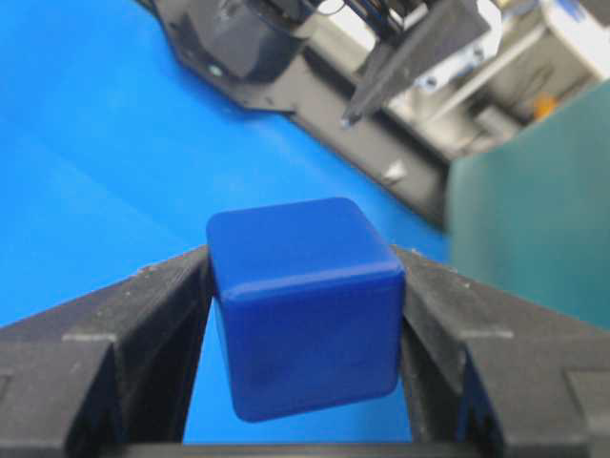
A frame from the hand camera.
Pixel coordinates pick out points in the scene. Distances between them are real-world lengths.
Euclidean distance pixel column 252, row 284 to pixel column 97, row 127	44.7 centimeters.
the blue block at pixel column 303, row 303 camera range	12.9 centimeters.
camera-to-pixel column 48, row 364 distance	8.2 centimeters.
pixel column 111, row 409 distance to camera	9.6 centimeters.
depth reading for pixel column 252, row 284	12.7 centimeters.
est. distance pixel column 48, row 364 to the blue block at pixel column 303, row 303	5.8 centimeters.
